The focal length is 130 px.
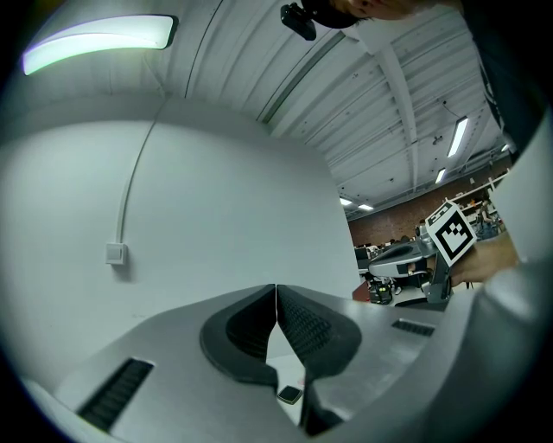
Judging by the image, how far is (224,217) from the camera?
0.714 meters

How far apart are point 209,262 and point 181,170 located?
1.778 feet

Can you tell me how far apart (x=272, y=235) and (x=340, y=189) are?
10.676 feet

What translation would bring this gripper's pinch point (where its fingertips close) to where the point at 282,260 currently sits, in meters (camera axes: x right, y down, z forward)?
(0.032, 0.203, 0.750)

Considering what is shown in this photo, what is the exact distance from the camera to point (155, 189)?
0.524 meters

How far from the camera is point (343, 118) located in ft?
4.249

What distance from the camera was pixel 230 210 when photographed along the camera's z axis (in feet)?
2.453

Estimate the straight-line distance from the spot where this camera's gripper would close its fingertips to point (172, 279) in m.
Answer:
0.637

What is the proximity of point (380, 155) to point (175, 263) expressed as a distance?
330.0 centimetres

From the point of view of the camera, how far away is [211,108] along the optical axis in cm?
88.3

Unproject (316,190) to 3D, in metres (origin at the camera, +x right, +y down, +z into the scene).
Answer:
(0.450, -0.347, 1.399)

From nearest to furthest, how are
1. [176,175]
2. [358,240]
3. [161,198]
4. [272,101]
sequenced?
1. [161,198]
2. [176,175]
3. [272,101]
4. [358,240]

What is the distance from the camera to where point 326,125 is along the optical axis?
1.408m

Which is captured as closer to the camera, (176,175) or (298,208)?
(176,175)

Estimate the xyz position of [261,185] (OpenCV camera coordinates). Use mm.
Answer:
(-110, -270, 948)

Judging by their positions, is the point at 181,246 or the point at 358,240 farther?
the point at 358,240

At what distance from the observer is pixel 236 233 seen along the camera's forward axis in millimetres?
731

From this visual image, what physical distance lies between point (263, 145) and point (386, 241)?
728.6cm

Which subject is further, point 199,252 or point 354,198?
point 354,198

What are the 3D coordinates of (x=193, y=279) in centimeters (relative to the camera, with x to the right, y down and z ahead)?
(-38.8, 27.4, 53.1)

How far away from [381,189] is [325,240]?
4083mm

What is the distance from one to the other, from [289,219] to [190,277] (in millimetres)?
760

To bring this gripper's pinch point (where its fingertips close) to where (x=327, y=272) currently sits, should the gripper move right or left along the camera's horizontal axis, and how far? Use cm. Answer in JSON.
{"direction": "right", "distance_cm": 46.6}

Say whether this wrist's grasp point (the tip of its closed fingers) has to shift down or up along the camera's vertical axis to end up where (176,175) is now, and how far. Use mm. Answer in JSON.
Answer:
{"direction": "up", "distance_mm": 316}

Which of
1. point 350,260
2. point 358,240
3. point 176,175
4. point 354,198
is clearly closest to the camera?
point 176,175

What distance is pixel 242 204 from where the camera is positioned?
80.7cm

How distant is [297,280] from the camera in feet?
2.896
